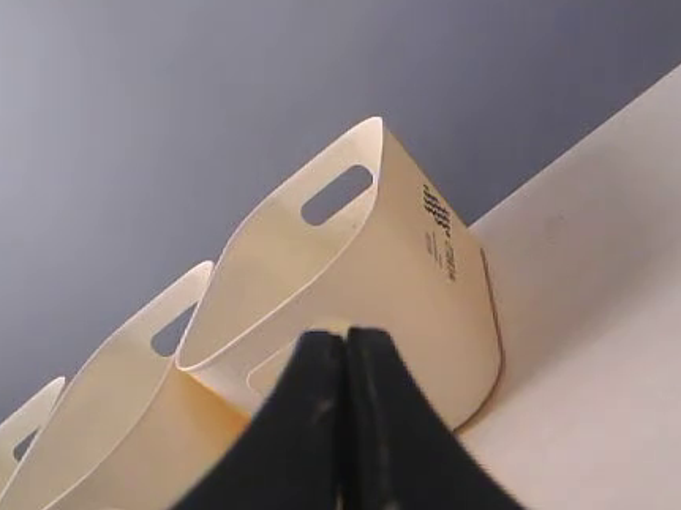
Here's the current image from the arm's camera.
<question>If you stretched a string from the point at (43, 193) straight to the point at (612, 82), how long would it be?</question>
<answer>29.2 inches.</answer>
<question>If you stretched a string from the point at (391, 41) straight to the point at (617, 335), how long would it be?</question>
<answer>22.3 inches.</answer>
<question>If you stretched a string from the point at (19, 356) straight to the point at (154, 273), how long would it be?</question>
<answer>9.8 inches.</answer>
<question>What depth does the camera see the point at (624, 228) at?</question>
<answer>20.9 inches.</answer>
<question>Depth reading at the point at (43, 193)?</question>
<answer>40.6 inches.</answer>
